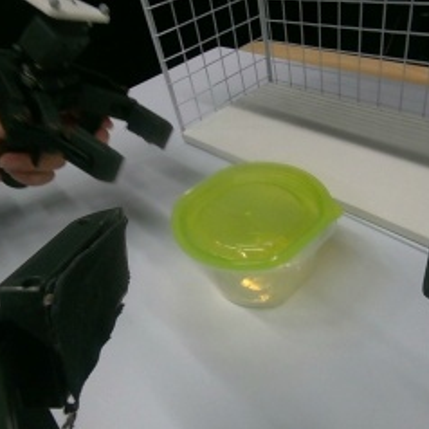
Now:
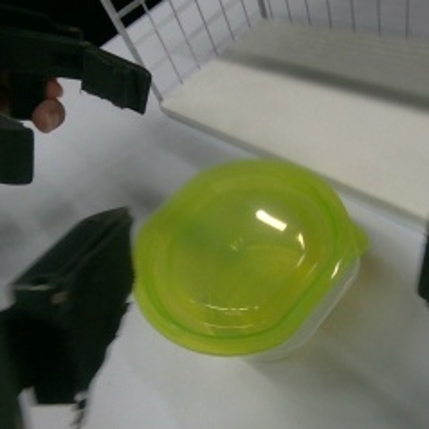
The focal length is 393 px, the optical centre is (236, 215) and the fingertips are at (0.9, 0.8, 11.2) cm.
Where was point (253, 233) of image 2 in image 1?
[260, 208]
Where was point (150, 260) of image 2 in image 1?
[187, 213]
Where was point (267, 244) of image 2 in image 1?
[271, 215]
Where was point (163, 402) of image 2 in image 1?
[172, 331]
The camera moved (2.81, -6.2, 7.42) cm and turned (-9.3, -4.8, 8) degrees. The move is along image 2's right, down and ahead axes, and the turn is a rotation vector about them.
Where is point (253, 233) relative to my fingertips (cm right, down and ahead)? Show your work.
Same point in image 1: (260, 208)
Lens distortion: small
Without the rotation = (260, 208) rotated by (9.3, 4.8, -8) degrees = (288, 138)
Parallax in y = 138 - 233 = -95 px
Pixels from centre = 138 - 215 = -77 px
Depth = (focal length · move down - pixels from centre · move ahead) / parallax = (393 · (-6.2) - (-77) · 7.42) / (-95) = (-2436.6 - (-571.34)) / (-95) = -1865.26 / (-95) = 19.6 cm
Right of the camera = (x - centre x) · depth / focal length = (253 - 236) · 19.6 / 393 = 0.8 cm
Down from the camera = (y - centre y) · depth / focal length = (233 - 215) · 19.6 / 393 = 0.9 cm
From the fingertips = (right, down, depth) - fingertips = (0.8, 0.9, 19.6) - (0.9, 0.8, 11.2) = (-0.1, 0.1, 8.4) cm
Would closing now pinch that exact spot? no
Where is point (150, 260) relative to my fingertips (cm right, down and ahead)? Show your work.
Same point in image 1: (187, 213)
Lens distortion: small
Without the rotation = (187, 213) rotated by (9.3, 4.8, -8) degrees = (215, 154)
Parallax in y = 154 - 260 = -106 px
Pixels from centre = 154 - 215 = -61 px
Depth = (focal length · move down - pixels from centre · move ahead) / parallax = (393 · (-6.2) - (-61) · 7.42) / (-106) = (-2436.6 - (-452.62)) / (-106) = -1983.98 / (-106) = 18.7 cm
Right of the camera = (x - centre x) · depth / focal length = (150 - 236) · 18.7 / 393 = -4.1 cm
Down from the camera = (y - centre y) · depth / focal length = (260 - 215) · 18.7 / 393 = 2.1 cm
From the fingertips = (right, down, depth) - fingertips = (-4.1, 2.1, 18.7) - (0.9, 0.8, 11.2) = (-5.0, 1.3, 7.5) cm
Would closing now pinch that exact spot? no
